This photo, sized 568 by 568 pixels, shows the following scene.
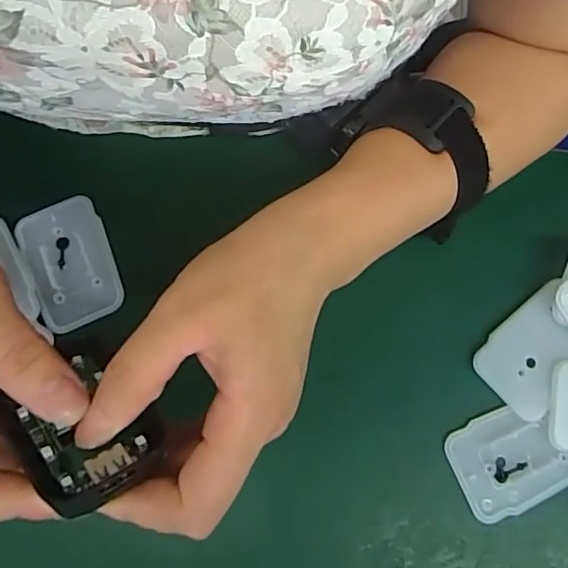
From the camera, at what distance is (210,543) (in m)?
0.28

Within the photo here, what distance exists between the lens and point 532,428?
27.2 centimetres

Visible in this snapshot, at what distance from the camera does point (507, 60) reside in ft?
0.81

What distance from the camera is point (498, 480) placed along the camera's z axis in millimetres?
270

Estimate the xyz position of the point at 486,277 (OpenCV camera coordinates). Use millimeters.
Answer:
(108, -4, 290)

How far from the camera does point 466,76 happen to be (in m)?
0.25

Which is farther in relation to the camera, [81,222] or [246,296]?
[81,222]

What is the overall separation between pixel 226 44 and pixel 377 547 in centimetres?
23.3

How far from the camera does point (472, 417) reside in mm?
279

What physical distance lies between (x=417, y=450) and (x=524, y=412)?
5.6 cm

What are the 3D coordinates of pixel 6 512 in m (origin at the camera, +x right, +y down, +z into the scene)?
(-0.091, 0.074, 0.200)

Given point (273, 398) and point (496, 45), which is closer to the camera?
point (273, 398)

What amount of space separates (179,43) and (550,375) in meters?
0.23

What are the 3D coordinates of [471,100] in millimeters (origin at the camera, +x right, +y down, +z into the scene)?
(86, -84, 244)

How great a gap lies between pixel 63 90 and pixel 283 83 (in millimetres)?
80

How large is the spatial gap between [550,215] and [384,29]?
0.17m

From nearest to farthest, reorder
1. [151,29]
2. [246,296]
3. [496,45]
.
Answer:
1. [151,29]
2. [246,296]
3. [496,45]

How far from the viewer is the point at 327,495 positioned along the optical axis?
0.928 feet

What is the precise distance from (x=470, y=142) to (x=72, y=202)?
8.53 inches

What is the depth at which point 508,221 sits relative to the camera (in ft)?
0.97

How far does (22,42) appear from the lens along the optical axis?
17.5cm

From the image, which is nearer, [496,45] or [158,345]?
[158,345]

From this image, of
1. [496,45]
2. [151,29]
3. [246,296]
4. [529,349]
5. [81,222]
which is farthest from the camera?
[81,222]
